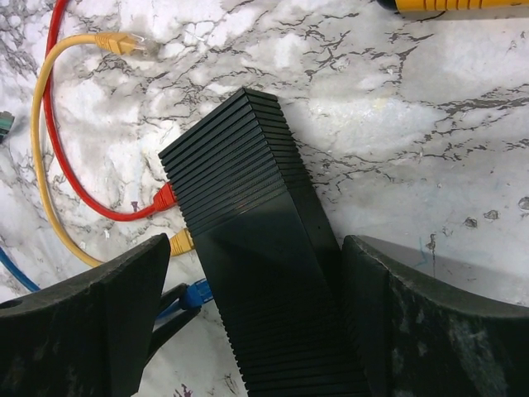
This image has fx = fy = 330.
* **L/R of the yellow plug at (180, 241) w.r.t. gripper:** left
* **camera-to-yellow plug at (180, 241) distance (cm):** 19.1
